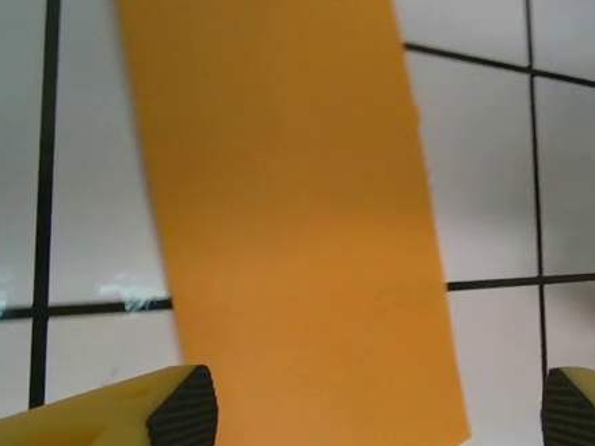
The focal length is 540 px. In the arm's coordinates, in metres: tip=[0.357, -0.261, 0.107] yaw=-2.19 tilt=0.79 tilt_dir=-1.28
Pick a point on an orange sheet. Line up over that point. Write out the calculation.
Orange sheet: pixel (275, 111)
Going straight down, the gripper lands at: (222, 332)
Gap right in the image ≈ 0.016 m
Gap up in the image ≈ 0.078 m
Image right, in the arm's axes = (cos(yaw), sin(yaw)) = (cos(-2.19), sin(-2.19)) = (-0.580, -0.814)
Image up, in the arm's axes = (-sin(yaw), cos(yaw)) = (0.814, -0.580)
Move = gap right * image right + gap up * image up = 0.016 * (-0.580, -0.814) + 0.078 * (0.814, -0.580) = (0.054, -0.058) m
Target = tip + move = (0.357, -0.261) + (0.054, -0.058) = (0.411, -0.319) m
Distance to move = sqrt(0.054^2 + (-0.058)^2) = 0.079 m
Lined up before moving (within 0.02 m)? 0.079 >= 0.02, so no
